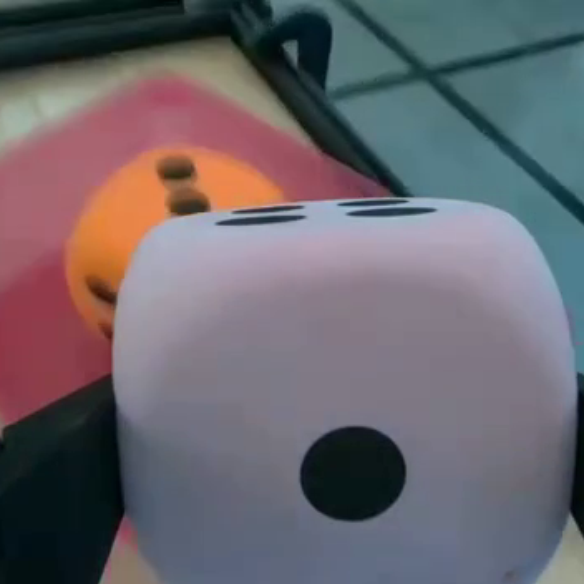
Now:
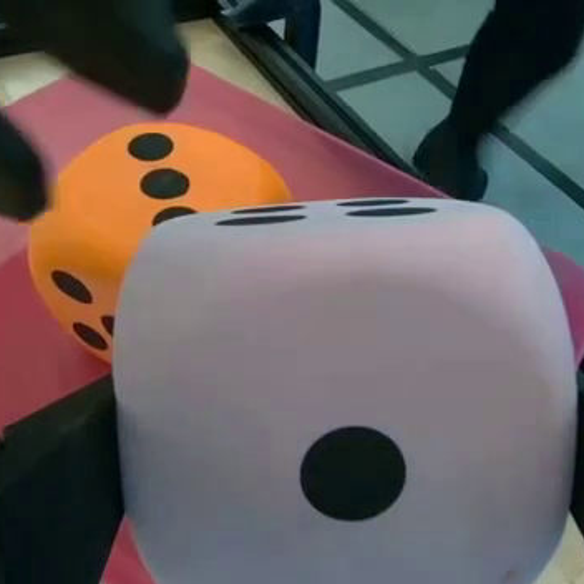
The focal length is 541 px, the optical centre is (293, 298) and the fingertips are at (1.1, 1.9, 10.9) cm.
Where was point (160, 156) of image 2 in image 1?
[182, 177]
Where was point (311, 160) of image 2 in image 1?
[319, 182]
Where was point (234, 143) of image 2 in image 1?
[249, 167]
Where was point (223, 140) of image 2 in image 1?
[238, 163]
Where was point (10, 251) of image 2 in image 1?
[42, 253]
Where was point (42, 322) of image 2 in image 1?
[72, 322]
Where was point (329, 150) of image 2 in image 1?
[336, 174]
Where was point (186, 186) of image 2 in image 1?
[206, 204]
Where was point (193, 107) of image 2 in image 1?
[211, 131]
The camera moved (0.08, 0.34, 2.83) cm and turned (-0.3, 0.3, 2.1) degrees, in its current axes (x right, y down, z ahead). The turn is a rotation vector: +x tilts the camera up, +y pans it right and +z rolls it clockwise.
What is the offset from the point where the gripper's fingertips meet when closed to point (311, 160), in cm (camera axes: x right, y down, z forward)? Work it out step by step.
Same point in image 1: (319, 182)
Lens distortion: small, but there's too little parallax to triangulate reliably
Depth by eye ~ 26.9 cm
Right of the camera = (x - centre x) * depth / focal length = (311 - 293) * 26.9 / 541 = 0.9 cm
Down from the camera = (y - centre y) * depth / focal length = (160 - 298) * 26.9 / 541 = -6.9 cm
Offset = (right, down, depth) - fingertips = (0.9, -6.9, 26.9) - (1.1, 1.9, 10.9) = (-0.2, -8.8, 16.0) cm
Between the fingers? no
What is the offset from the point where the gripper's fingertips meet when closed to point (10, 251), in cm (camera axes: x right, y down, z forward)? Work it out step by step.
Same point in image 1: (42, 253)
Lens distortion: small
Without the rotation = (42, 253) rotated by (0.3, -0.3, -2.1) degrees = (37, 259)
Disparity in x = 37 - 10 = 27 px
Pixels from centre = 37 - 293 = -256 px
Depth = (focal length * move right - pixels from centre * move ahead) / disparity = (541 * 0.08 - (-256) * 2.83) / 27 = (43.28 - (-724.48)) / 27 = 767.76 / 27 = 28.4 cm
Right of the camera = (x - centre x) * depth / focal length = (10 - 293) * 28.4 / 541 = -14.9 cm
Down from the camera = (y - centre y) * depth / focal length = (251 - 298) * 28.4 / 541 = -2.5 cm
Offset = (right, down, depth) - fingertips = (-14.9, -2.5, 28.4) - (1.1, 1.9, 10.9) = (-16.0, -4.4, 17.5) cm
Between the fingers? no
